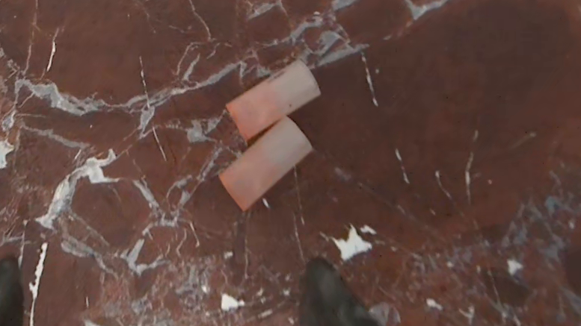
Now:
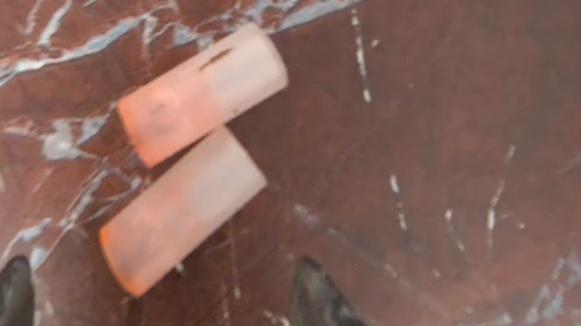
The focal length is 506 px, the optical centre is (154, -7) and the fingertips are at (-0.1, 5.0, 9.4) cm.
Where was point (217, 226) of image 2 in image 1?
[286, 172]
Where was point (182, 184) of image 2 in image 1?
[264, 147]
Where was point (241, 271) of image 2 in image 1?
[304, 207]
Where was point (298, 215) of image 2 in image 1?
[337, 174]
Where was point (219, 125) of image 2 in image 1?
[283, 115]
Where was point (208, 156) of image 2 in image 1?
[278, 130]
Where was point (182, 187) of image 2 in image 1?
[264, 149]
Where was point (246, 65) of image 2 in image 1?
[294, 78]
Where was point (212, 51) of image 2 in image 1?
[276, 75]
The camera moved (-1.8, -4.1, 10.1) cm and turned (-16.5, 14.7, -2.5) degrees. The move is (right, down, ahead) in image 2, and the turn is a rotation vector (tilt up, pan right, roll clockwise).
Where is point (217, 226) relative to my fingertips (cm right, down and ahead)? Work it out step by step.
Match in image 1: (286, 172)
Lens distortion: small
Corrected for the turn = (286, 172) rotated by (16.5, -14.7, 2.5) degrees = (145, 18)
Disparity in y = 18 - 226 = -208 px
Pixels from centre = 18 - (-7) = 25 px
Depth = (focal length * move down - pixels from centre * move ahead) / disparity = (506 * (-4.1) - 25 * 10.1) / (-208) = (-2074.6 - 252.5) / (-208) = -2327.1 / (-208) = 11.2 cm
Right of the camera ~ 1.4 cm
Down from the camera ~ 4.8 cm
From the fingertips = (right, down, depth) - fingertips = (1.4, 4.8, 11.2) - (-0.1, 5.0, 9.4) = (1.5, -0.2, 1.8) cm
Between the fingers? no
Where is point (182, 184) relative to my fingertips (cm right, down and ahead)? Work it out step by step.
Match in image 1: (264, 147)
Lens distortion: small
Corrected for the turn = (264, 147) rotated by (16.5, -14.7, 2.5) degrees = (127, -4)
Disparity in y = -4 - 184 = -188 px
Pixels from centre = -4 - (-7) = 3 px
Depth = (focal length * move down - pixels from centre * move ahead) / disparity = (506 * (-4.1) - 3 * 10.1) / (-188) = (-2074.6 - 30.3) / (-188) = -2104.9 / (-188) = 11.2 cm
Right of the camera ~ 0.6 cm
Down from the camera ~ 4.0 cm
From the fingertips = (right, down, depth) - fingertips = (0.6, 4.0, 11.2) - (-0.1, 5.0, 9.4) = (0.7, -1.0, 1.8) cm
Between the fingers? no
